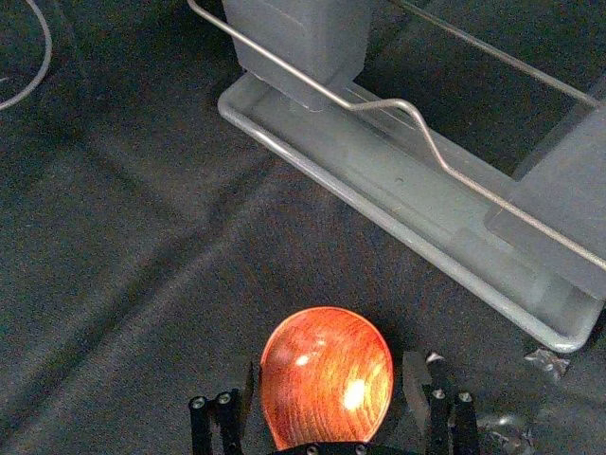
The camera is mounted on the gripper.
(1) Tell me which of point (154, 395) and point (78, 44) is more distant from the lens.
Solution: point (78, 44)
(2) Is point (129, 227) out past 10 centimeters from the camera?
Solution: yes
(3) does point (147, 102) sit further than 20 centimeters away from the lens
Solution: yes
(4) Pick the nearer of point (26, 27) and point (541, 165).
Solution: point (541, 165)
(5) Give me the depth of point (368, 368).
Solution: 17.0 centimeters
(6) Estimate, in the real 3D scene, the distance from point (78, 44) to point (147, 102).
Solution: 7.7 centimeters
